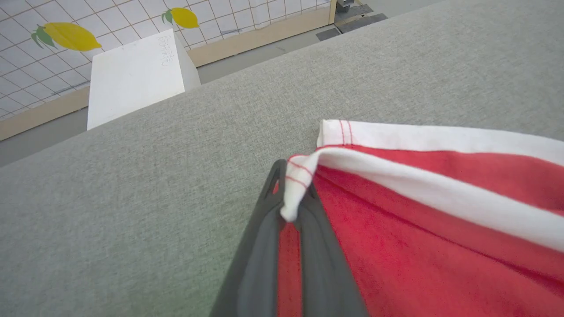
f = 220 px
Prompt: What's the depth to the plain white block seen at x=132, y=75? Give it in mm.
Response: 451 mm, roughly.

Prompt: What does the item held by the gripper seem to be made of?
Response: Soft fabric

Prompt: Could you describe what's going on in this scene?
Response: A dark gripper is pinching the corner of a red cloth with a white border, over a grey surface. Behind it are a plain white block and a white panel with a grid of lines and yellow lemon-like shapes.

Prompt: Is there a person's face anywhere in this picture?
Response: No, there isn't a face anywhere in view.

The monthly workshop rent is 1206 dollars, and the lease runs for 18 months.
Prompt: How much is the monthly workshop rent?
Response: 1206 dollars

